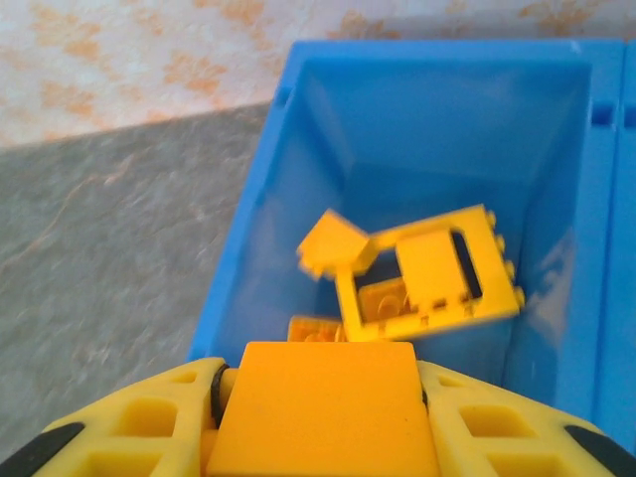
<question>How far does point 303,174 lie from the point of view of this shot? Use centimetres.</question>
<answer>Depth: 22.5 cm.</answer>
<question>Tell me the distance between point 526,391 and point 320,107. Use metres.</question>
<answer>I'd say 0.181 m.</answer>
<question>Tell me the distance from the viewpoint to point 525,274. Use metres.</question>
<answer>The camera is 0.225 m from point 525,274.</answer>
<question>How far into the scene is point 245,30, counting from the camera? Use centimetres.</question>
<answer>I'd estimate 28.7 cm.</answer>
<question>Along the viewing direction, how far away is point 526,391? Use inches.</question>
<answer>I'd say 7.0 in.</answer>
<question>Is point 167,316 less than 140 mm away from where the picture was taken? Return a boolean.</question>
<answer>false</answer>
